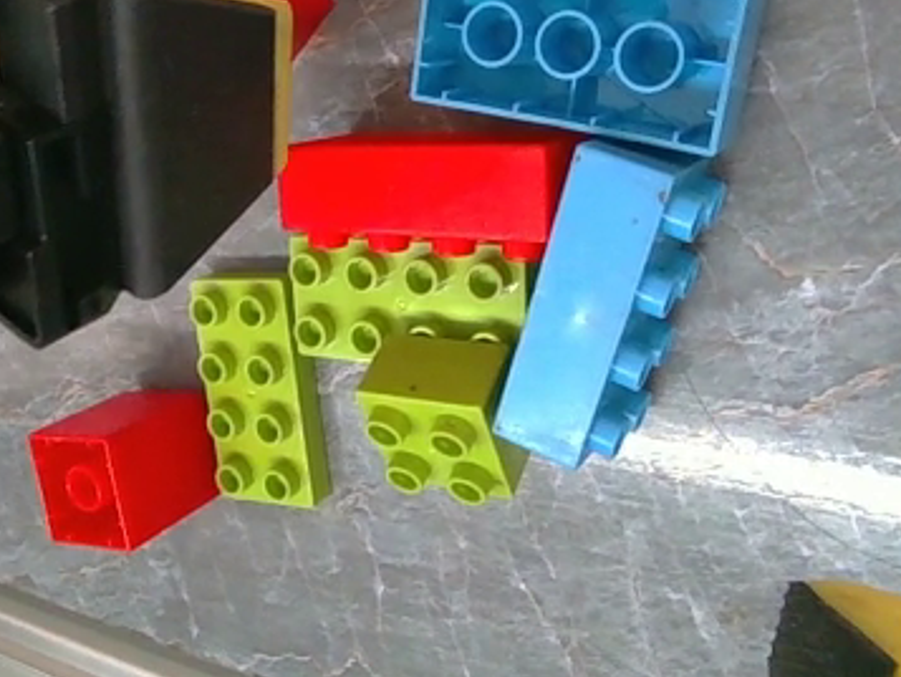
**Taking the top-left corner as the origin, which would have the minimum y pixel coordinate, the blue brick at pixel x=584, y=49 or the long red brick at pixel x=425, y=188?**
The blue brick

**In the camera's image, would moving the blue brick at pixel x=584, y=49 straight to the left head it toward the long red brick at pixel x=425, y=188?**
Yes

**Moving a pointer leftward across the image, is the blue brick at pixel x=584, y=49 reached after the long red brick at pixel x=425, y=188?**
No

